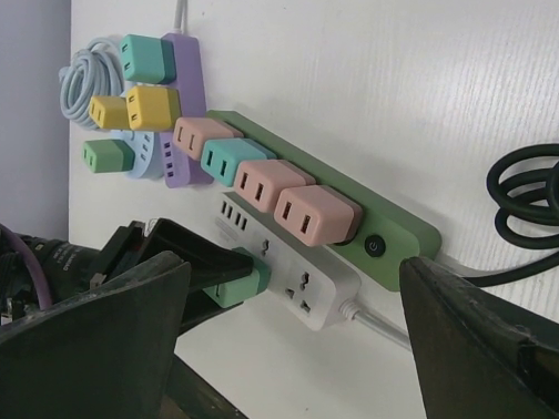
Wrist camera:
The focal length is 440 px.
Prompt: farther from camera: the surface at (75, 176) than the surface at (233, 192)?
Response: yes

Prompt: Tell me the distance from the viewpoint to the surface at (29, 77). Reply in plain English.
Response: 73.0 cm.

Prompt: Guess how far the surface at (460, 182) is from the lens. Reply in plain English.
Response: The surface at (460, 182) sits about 27.5 cm away.

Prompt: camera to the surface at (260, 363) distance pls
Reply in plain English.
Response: 43.7 cm or so.

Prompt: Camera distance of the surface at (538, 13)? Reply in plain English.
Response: Depth: 23.4 cm.

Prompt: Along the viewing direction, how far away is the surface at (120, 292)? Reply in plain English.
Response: It's 10.2 cm away.

